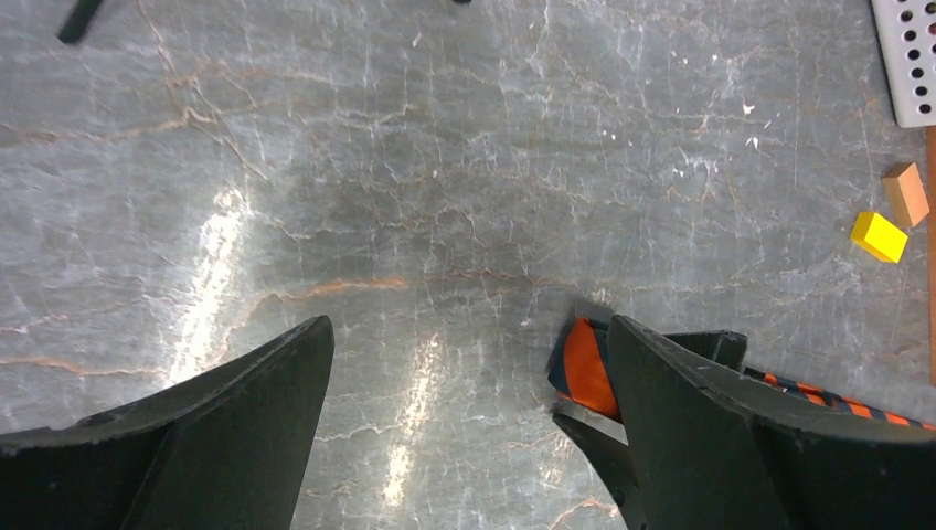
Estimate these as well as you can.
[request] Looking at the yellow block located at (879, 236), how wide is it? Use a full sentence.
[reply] A grasp on the yellow block located at (879, 236) requires a jaw opening of about 3 centimeters.
